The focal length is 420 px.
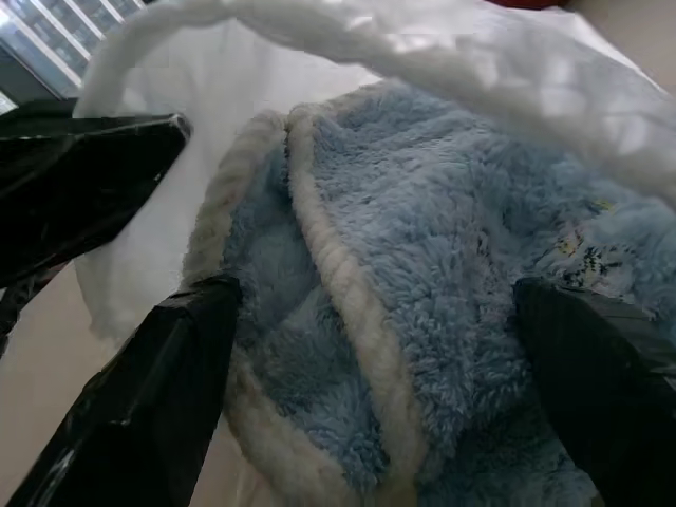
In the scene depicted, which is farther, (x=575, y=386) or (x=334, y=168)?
(x=334, y=168)

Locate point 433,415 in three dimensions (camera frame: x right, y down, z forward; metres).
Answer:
(0.018, 0.029, 0.074)

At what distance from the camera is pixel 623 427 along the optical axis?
6.2 centimetres

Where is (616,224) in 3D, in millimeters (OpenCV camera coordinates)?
(65, -6, 94)

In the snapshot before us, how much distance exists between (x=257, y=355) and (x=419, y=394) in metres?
0.038

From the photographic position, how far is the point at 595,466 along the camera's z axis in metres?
0.068

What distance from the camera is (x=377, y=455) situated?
0.244 feet

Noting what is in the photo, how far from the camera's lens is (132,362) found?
0.207ft

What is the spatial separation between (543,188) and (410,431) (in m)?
0.066

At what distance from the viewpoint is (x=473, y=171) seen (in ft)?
0.318

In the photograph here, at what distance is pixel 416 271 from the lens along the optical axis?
8.1 centimetres

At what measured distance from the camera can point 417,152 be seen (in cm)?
10.4

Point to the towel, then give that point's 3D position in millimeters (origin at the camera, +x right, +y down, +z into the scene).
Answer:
(424, 284), at (18, 6, 80)

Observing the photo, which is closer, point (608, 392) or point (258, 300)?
point (608, 392)

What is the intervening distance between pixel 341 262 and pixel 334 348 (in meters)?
0.018

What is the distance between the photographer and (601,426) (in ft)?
0.217

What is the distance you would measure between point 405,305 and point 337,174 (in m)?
0.041
